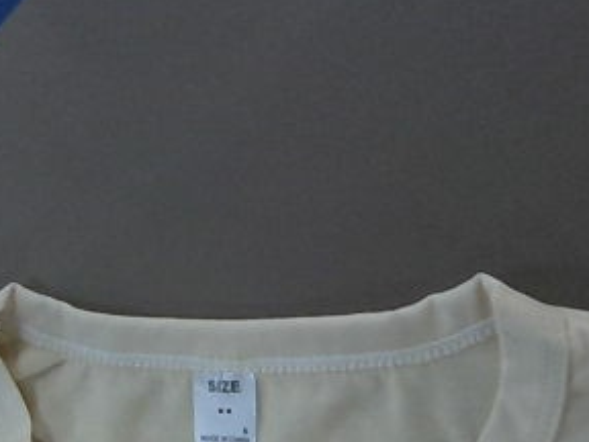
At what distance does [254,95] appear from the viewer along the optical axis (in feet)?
0.890

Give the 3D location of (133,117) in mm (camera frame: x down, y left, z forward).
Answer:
(-31, 48, 284)

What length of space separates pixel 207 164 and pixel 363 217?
49 millimetres

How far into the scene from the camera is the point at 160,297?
0.936 feet

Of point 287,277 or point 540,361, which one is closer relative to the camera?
point 540,361

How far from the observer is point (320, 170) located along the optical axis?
0.267m

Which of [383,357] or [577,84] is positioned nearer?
[577,84]

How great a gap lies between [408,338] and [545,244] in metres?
0.045

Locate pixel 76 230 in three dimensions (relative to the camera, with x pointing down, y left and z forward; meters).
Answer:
(0.003, 0.067, 0.292)

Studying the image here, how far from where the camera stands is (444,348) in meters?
0.260

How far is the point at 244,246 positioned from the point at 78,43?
0.081 m

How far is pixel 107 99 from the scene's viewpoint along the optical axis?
0.938 ft

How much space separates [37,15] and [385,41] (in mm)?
110

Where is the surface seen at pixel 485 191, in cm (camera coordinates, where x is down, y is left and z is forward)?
(-0.8, -5.1, 25.3)

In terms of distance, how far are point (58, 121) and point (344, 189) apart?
0.093 meters

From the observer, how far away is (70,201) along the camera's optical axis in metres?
0.292

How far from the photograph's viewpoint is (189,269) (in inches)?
11.09

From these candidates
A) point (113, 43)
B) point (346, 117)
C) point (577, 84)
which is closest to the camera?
point (577, 84)

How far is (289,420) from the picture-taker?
0.275m

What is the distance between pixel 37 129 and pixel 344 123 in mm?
99

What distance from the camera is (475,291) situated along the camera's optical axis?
0.255 metres

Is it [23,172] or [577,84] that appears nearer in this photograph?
[577,84]

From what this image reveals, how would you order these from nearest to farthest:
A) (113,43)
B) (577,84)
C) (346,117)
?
(577,84)
(346,117)
(113,43)
